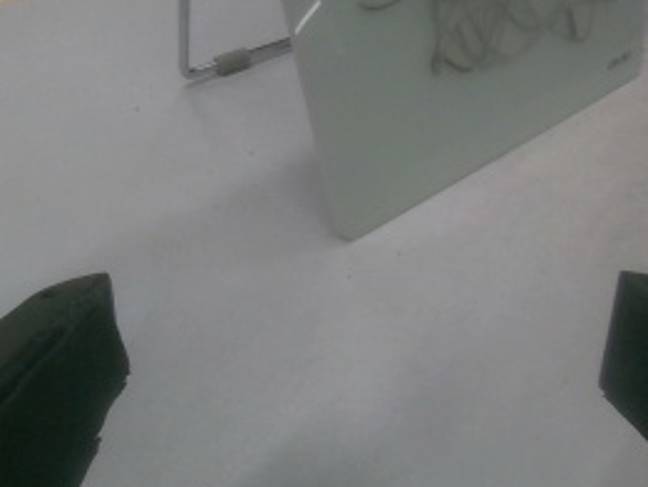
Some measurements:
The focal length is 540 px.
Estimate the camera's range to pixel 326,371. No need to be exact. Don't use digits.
one hundred sixty millimetres

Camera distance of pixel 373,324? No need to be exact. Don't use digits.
one hundred seventy-three millimetres

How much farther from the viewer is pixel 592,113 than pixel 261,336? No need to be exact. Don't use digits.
one hundred millimetres

